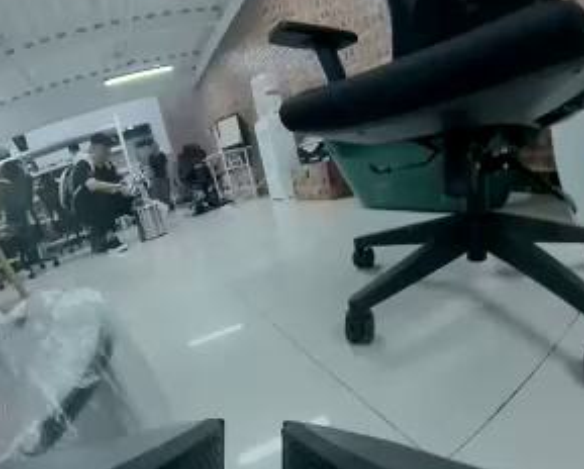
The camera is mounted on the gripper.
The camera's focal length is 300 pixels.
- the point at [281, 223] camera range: 1915 millimeters
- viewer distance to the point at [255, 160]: 4436 millimeters
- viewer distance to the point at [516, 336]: 454 millimeters
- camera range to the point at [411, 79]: 355 millimeters
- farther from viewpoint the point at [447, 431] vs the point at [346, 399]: the point at [346, 399]
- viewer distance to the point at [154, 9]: 3539 millimeters
